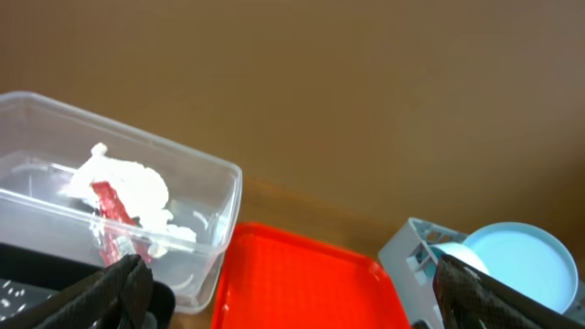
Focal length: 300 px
Straight-line range from the fingertips to the red tray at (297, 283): 0.378 metres.
